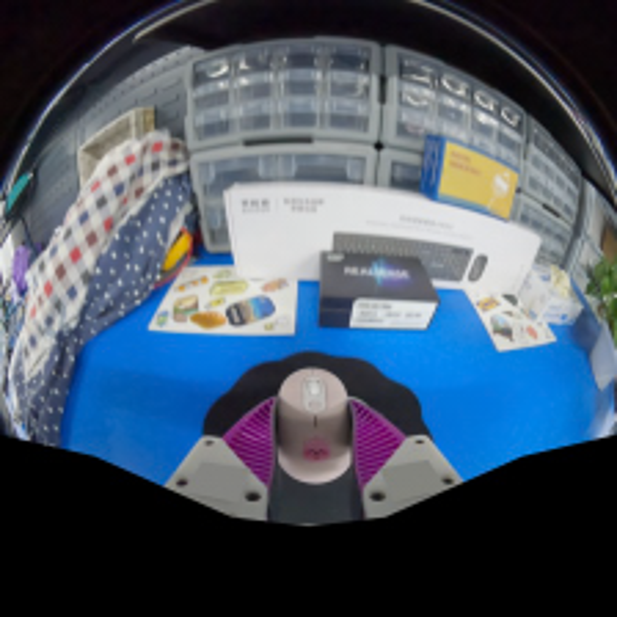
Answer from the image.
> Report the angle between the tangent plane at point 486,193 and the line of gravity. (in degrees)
1 degree
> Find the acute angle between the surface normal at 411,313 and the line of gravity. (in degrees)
90 degrees
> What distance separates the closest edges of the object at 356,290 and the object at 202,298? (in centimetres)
3.3 centimetres
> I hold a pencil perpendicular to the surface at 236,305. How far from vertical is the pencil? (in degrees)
2 degrees
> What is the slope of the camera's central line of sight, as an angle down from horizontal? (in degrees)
43 degrees
